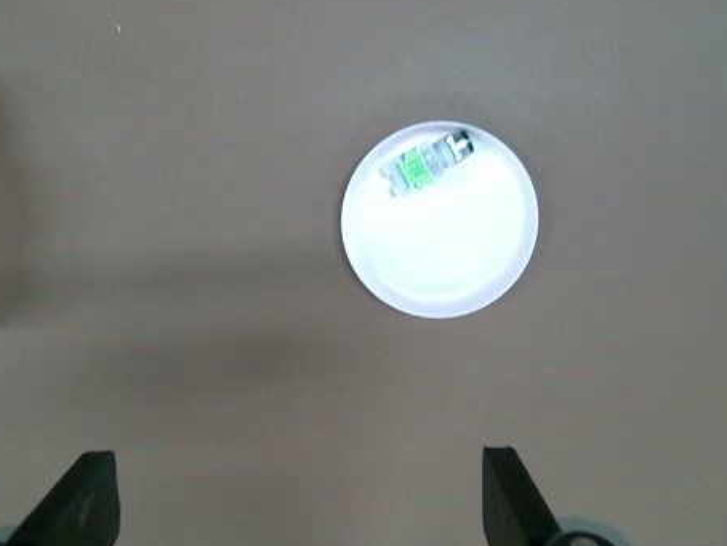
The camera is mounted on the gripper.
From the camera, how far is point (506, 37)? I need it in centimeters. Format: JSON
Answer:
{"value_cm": 56.7}
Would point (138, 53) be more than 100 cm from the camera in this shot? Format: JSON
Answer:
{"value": false}
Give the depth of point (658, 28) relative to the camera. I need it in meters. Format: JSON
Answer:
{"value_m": 0.567}
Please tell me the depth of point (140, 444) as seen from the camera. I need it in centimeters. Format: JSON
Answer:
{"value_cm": 63.6}
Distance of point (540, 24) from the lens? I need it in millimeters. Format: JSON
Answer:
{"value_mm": 565}
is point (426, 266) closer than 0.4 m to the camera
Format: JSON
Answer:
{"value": false}
